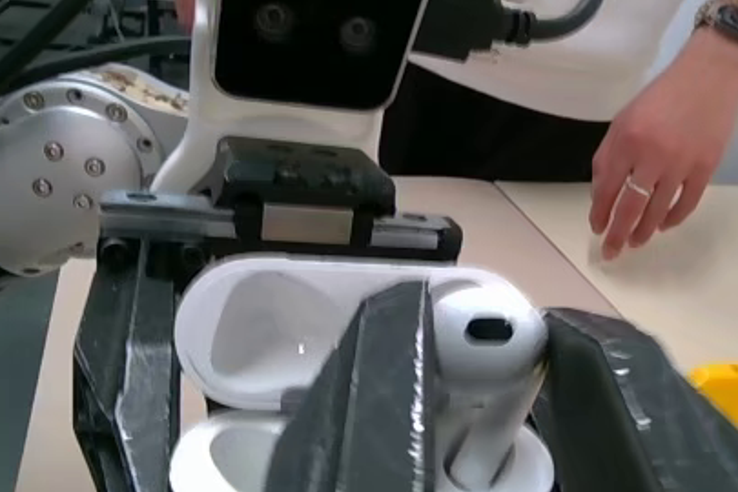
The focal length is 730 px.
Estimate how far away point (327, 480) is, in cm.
6.1
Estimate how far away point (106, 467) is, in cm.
9.5
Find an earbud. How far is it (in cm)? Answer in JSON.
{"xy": [489, 330], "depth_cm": 9.5}
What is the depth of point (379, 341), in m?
0.079
